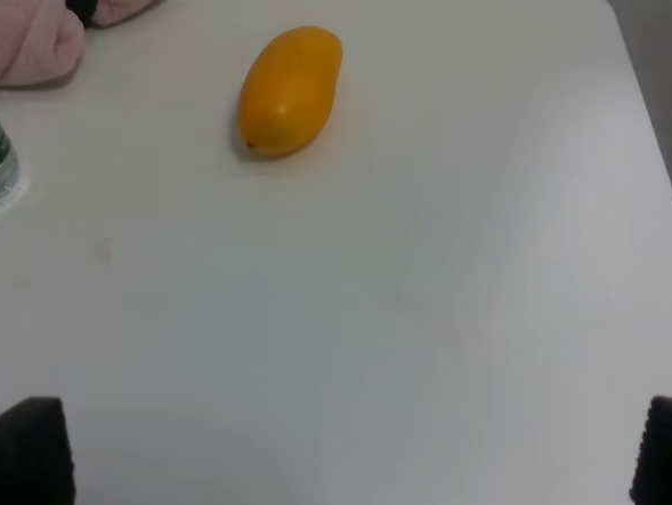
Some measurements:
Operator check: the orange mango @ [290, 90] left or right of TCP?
left

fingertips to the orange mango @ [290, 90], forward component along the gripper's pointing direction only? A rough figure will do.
38 cm

